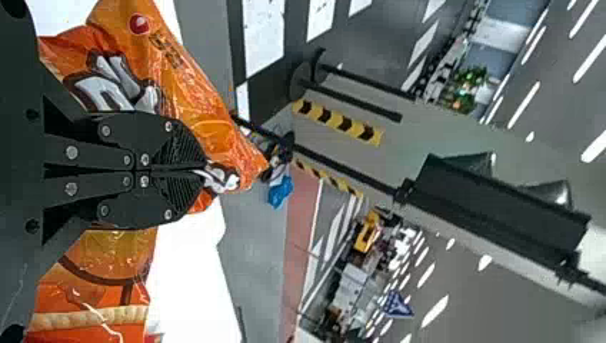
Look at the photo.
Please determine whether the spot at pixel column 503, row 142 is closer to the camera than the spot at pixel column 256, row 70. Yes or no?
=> No
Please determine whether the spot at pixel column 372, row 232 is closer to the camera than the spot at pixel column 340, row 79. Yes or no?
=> No
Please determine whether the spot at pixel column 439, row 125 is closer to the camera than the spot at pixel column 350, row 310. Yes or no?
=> Yes
